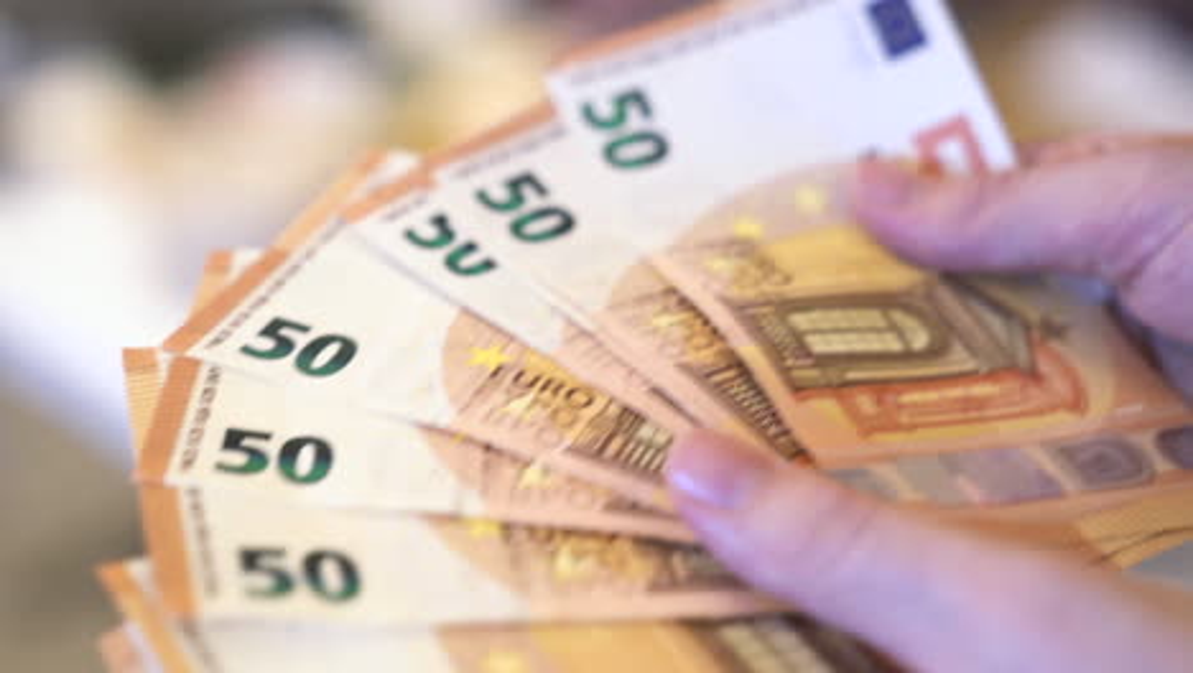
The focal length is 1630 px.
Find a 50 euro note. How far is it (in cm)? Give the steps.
Pixel: (416, 569)
Edges: (151, 549), (773, 605)
Apparent size = √((773 - 151)² + (605 - 549)²) = 625 px
Physical size ≈ 8.5 cm
Depth = focal length · physical size / apparent size = 1630 · 8.5 / 625 = 22.2 cm
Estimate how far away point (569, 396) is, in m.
0.25
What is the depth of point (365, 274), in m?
0.27
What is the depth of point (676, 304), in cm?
26.9
